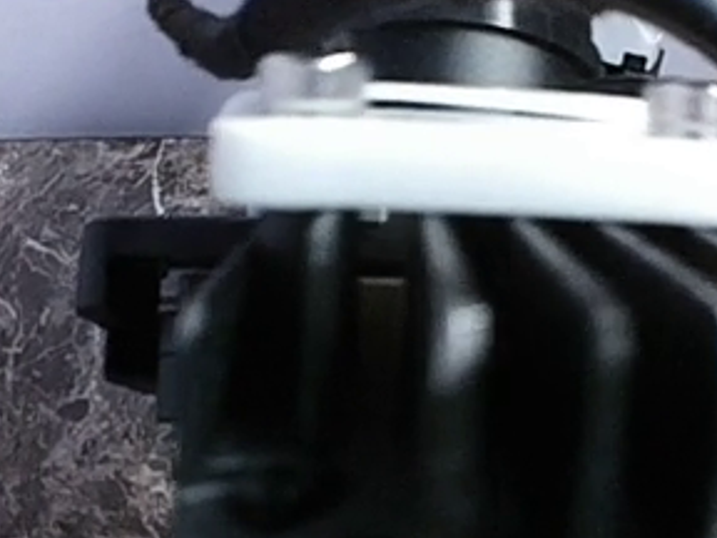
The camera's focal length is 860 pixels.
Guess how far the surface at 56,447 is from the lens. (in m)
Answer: Approximately 0.39 m.
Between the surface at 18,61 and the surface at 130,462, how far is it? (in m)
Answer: 0.43 m
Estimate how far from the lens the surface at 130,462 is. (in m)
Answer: Somewhere near 0.39 m.
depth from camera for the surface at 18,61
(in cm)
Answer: Its depth is about 68 cm.
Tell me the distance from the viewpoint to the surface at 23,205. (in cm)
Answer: It's about 56 cm away.
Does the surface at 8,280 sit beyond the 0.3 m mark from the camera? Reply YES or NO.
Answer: YES.
